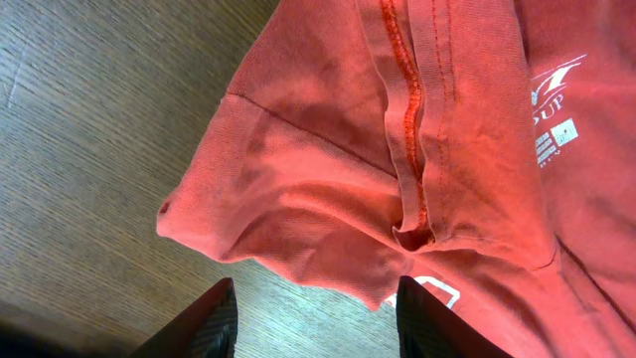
Is the red-orange cotton T-shirt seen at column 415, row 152 to the gripper's left or to its right? right
What's the forward offset of the red-orange cotton T-shirt from the fingertips along the tool axis, in mm? No need to be exact. Number only. 77
In the wrist camera, up or down from the end effector centerline, how far is the red-orange cotton T-shirt, in mm? No need to be exact. Number only. Use signs: + is down. -14
